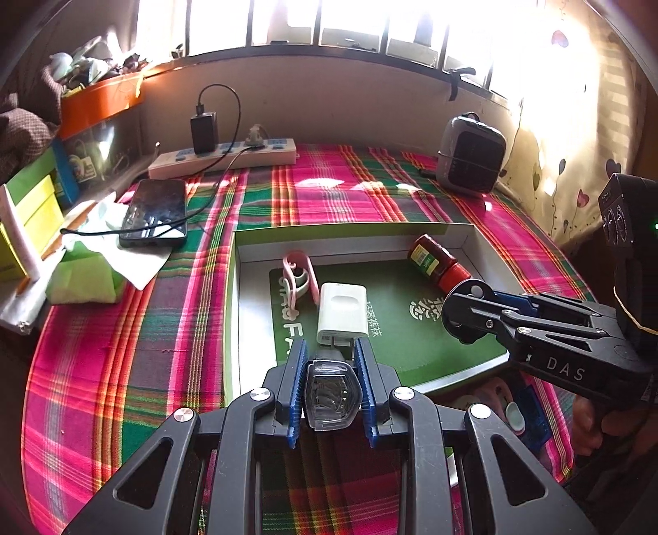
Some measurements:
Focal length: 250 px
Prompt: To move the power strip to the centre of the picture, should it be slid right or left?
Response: right

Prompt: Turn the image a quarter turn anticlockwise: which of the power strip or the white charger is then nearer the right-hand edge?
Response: the white charger

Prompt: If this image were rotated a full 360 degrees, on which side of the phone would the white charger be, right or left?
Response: right

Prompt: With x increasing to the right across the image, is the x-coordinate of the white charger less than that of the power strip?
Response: no

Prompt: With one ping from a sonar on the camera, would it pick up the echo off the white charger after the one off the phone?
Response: no

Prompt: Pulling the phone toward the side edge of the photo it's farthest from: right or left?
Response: right

